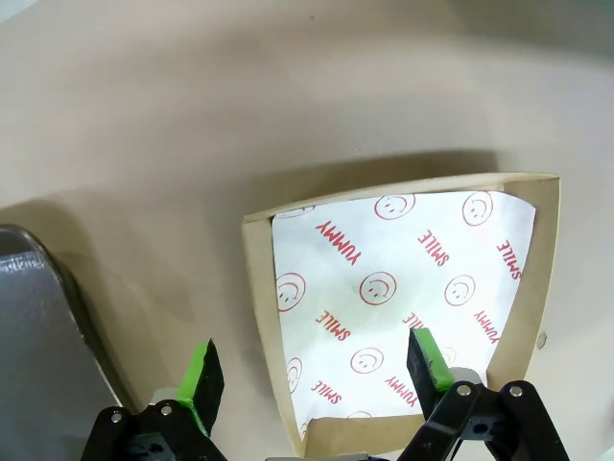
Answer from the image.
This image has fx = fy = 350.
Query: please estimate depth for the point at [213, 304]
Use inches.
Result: 6.1 in
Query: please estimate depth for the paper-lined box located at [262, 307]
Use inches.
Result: 5.3 in
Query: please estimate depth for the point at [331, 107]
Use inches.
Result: 5.2 in
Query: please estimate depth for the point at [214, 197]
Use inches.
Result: 5.5 in
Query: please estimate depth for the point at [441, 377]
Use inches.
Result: 3.9 in
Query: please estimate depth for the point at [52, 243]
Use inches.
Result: 5.4 in
